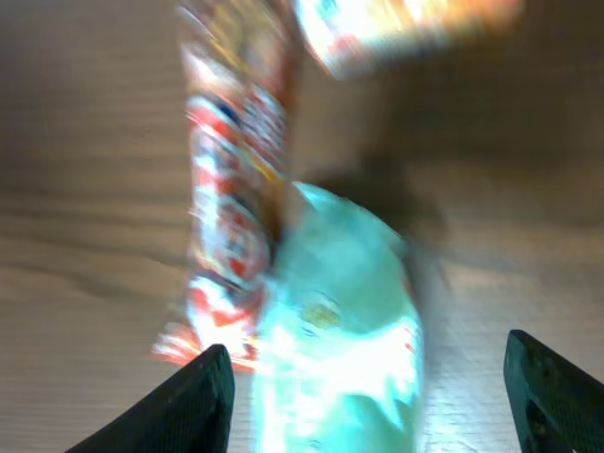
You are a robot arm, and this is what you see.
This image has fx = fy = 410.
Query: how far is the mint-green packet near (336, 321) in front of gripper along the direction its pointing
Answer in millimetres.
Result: Around 37 mm to go.
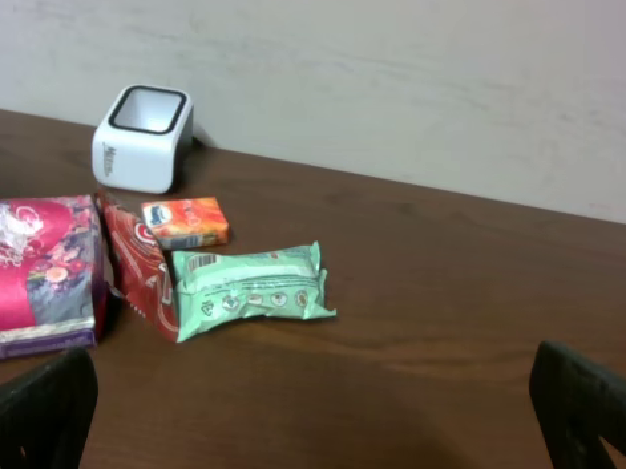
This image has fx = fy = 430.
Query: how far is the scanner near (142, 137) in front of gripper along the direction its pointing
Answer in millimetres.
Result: Around 379 mm to go.
